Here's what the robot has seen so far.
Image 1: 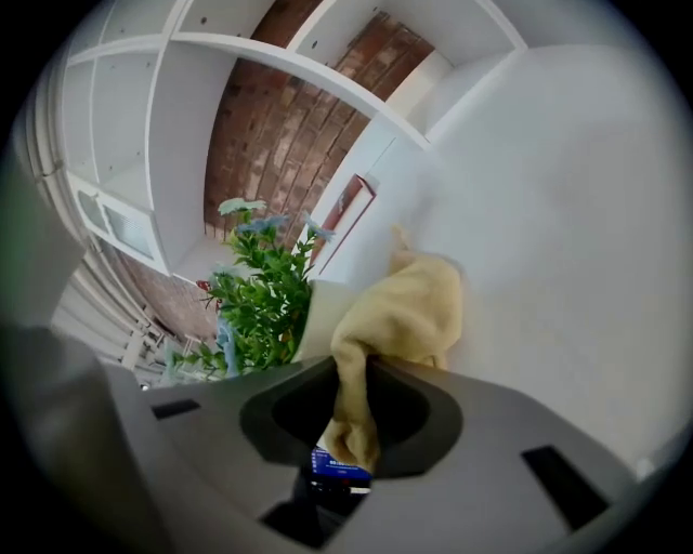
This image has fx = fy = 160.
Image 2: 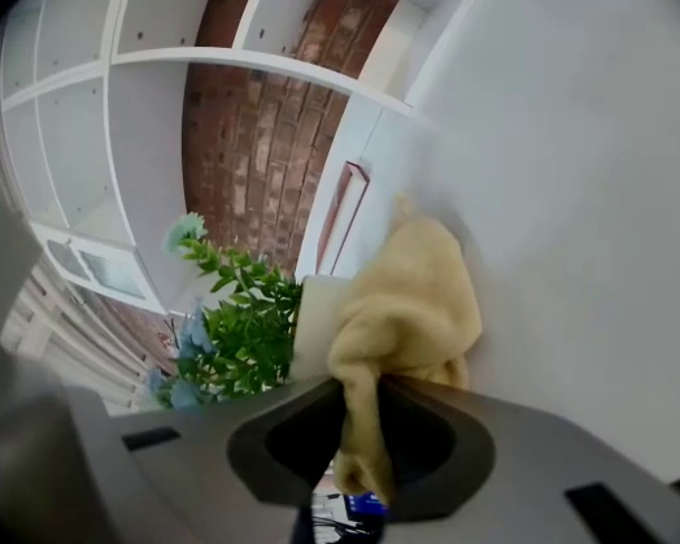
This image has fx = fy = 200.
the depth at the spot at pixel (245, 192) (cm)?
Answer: The depth is 62.7 centimeters.
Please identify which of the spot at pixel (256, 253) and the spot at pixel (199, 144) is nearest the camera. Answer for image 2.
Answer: Closer: the spot at pixel (199, 144)
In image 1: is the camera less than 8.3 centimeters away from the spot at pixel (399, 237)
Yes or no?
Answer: No
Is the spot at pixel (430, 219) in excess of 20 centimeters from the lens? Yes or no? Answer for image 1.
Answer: No
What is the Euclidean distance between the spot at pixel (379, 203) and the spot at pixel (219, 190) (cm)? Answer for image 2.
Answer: Straight line: 61.6 centimeters.
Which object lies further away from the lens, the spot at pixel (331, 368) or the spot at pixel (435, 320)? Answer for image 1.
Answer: The spot at pixel (435, 320) is the more distant one.
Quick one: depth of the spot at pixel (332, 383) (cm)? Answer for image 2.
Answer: About 8.5 centimeters.
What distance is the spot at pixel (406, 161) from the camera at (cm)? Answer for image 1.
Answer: I'd estimate 25.4 centimeters.
